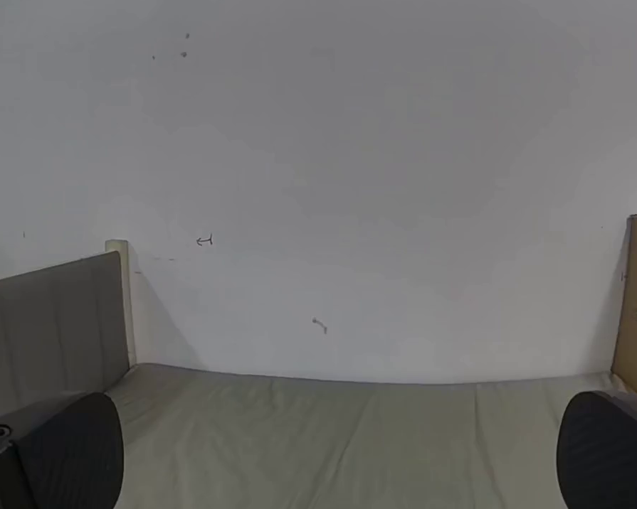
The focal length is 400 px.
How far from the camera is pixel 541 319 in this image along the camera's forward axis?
1.05 meters

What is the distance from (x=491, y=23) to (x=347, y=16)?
16.13 inches

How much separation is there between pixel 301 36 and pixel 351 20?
14.6 cm

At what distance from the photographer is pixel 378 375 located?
1124 millimetres

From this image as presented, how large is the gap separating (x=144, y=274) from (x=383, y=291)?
0.70 m

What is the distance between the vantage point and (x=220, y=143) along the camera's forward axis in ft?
3.52

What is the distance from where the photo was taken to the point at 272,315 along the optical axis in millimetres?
1133

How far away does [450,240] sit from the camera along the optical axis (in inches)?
41.20

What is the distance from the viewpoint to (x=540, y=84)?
0.95 meters

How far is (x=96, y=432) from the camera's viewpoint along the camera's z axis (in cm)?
7.9

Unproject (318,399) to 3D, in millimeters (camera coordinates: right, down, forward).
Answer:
(-3, 380, 1016)

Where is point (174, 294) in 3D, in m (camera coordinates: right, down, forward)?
(-0.426, 0.125, 1.158)

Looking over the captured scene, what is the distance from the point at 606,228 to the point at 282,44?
1.08m

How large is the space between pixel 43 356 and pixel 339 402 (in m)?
0.72

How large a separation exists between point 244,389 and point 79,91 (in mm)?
1045

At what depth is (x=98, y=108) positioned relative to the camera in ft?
3.57

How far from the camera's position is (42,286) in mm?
770

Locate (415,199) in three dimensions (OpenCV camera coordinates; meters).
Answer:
(0.255, -0.144, 1.040)

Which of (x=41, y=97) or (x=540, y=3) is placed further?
(x=41, y=97)

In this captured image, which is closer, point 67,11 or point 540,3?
point 540,3

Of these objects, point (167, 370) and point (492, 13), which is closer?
point (492, 13)
